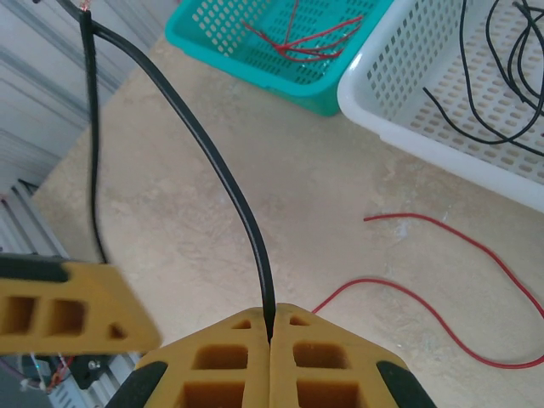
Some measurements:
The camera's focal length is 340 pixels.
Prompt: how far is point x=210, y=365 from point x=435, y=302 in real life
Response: 29.8 cm

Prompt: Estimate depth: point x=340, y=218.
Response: 37.1 cm

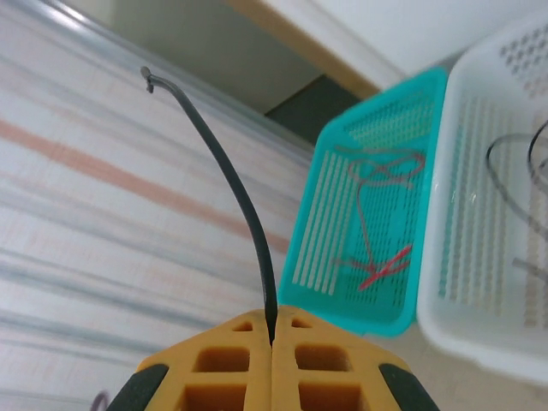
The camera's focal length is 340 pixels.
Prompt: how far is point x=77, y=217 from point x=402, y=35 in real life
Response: 66.7 cm

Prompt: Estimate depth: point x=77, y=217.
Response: 63.1 cm

